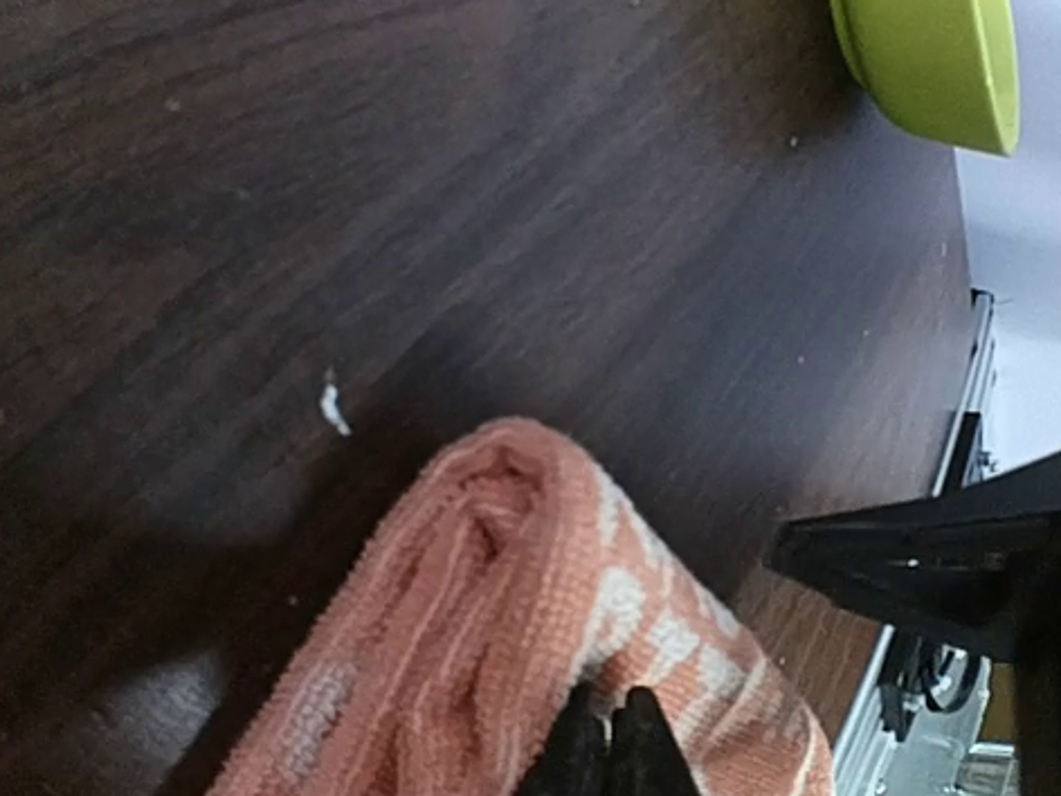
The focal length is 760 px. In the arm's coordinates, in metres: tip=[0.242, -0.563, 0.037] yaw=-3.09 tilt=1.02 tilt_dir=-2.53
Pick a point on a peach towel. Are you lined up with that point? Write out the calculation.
Peach towel: at (515, 579)
Where the gripper would land if it went straight down: (480, 672)
Offset right in the picture ≈ -0.017 m (as if seen from straight overhead; perspective puts the point's pixel right of the landing spot)
Offset up in the picture ≈ 0.024 m
Picture right, in the arm's axes = (cos(yaw), sin(yaw)) = (cos(-3.09), sin(-3.09)) = (-0.999, -0.052)
Picture up, in the arm's axes = (-sin(yaw), cos(yaw)) = (0.052, -0.999)
Move = offset right · picture right + offset up · picture up = -0.017 · (-0.999, -0.052) + 0.024 · (0.052, -0.999) = (0.018, -0.023) m
Goal = tip + move = (0.242, -0.563) + (0.018, -0.023) = (0.260, -0.586) m
Length of the move = √(0.018² + (-0.023)²) = 0.029 m
Lined up (within 0.02 m)? 0.029 ≥ 0.02, so no
